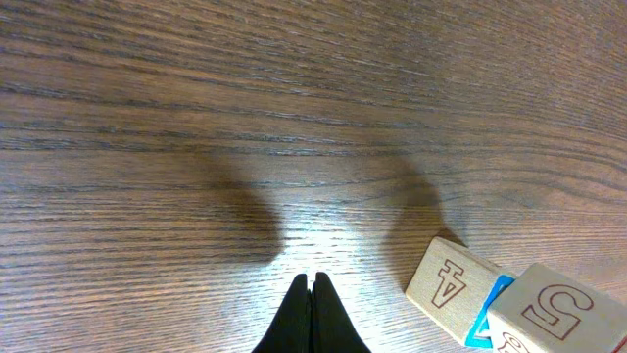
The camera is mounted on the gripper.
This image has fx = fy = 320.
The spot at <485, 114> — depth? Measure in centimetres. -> Roughly 12.8 centimetres.
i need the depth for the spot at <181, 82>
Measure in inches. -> I'd say 3.1 inches.
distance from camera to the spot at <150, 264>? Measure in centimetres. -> Maybe 8.7 centimetres.
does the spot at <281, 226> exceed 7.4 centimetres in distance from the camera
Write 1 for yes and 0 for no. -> 1
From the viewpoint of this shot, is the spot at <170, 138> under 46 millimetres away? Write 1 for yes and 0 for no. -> 0
